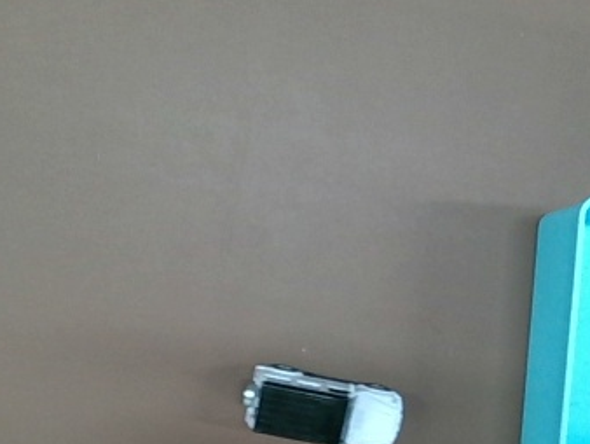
Operator: How far is the jeep at (323,411) from me, looking through this camera? Reply in plain English.
Robot: Close to 0.508 m.
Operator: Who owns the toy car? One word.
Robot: Unknown
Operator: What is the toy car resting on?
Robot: A plain brown surface
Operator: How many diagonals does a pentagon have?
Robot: A pentagon has five diagonals.
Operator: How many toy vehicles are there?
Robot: Just one
Operator: Relative to the camera, is the bin at (559,397) nearer than the spot at pixel (137,430)? Yes or no?
Robot: Yes.
